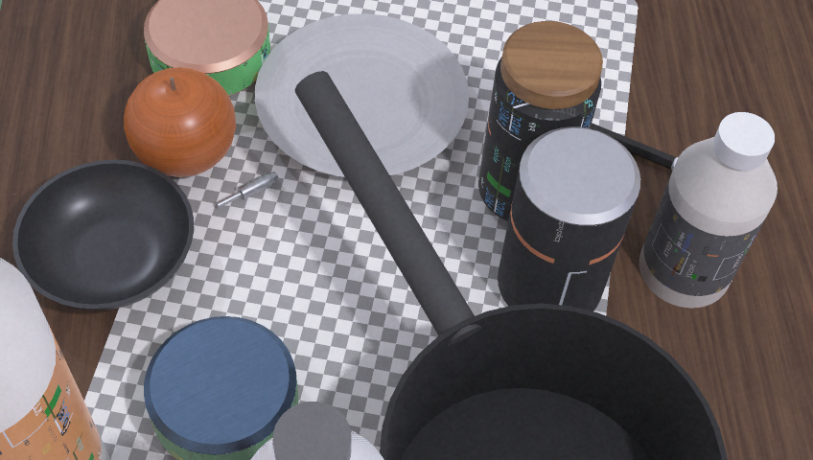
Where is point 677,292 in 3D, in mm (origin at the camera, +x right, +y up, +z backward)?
(167, -39, -704)

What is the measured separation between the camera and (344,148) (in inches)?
24.76

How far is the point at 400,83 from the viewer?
80.1cm

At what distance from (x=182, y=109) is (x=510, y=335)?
0.25 meters

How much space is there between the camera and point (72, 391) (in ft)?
1.78

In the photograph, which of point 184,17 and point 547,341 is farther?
point 184,17

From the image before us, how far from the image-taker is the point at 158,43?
0.77m

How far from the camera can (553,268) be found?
643mm

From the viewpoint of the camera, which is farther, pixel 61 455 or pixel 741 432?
pixel 741 432

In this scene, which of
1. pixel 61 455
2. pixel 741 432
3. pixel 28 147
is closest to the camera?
pixel 61 455

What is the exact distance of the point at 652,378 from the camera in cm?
60.8

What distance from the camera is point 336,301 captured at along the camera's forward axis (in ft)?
2.32

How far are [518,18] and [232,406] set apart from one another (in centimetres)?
37.8

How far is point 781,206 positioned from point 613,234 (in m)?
0.20

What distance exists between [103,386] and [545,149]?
0.29 meters

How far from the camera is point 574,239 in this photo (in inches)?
24.20

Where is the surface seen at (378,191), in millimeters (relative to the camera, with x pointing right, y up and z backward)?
(-15, 21, -619)
